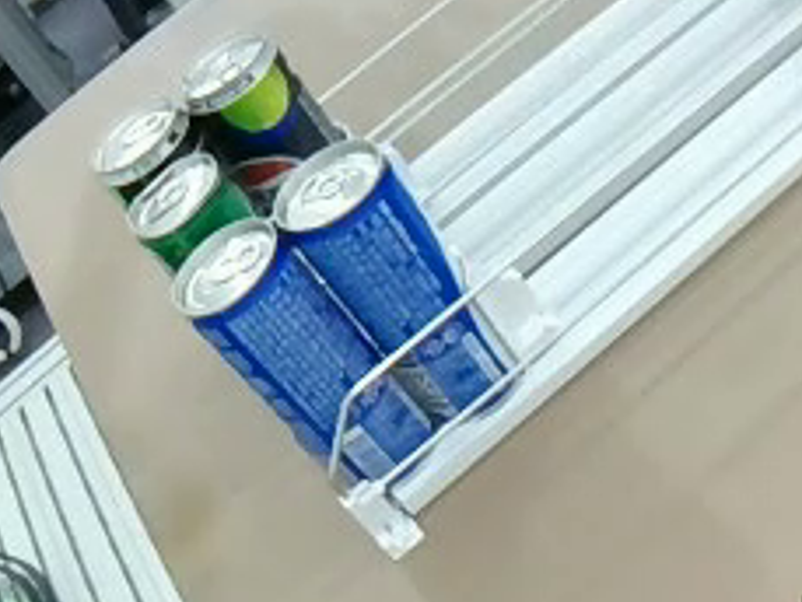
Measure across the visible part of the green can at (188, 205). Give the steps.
Physical size ≈ 4.9 cm
Edges: (138, 240), (228, 179)
Size in the image = √((228 - 138)² + (240 - 179)²) = 109 px
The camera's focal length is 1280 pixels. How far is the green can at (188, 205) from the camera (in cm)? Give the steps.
Depth = focal length × physical size / size in the image = 1280 × 4.9 / 109 = 57.5 cm
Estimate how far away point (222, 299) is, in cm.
49.4
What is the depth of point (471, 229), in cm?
67.9
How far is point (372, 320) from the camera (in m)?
0.525
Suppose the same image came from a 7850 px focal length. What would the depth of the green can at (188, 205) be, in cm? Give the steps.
Depth = focal length × physical size / size in the image = 7850 × 4.9 / 109 = 352.9 cm
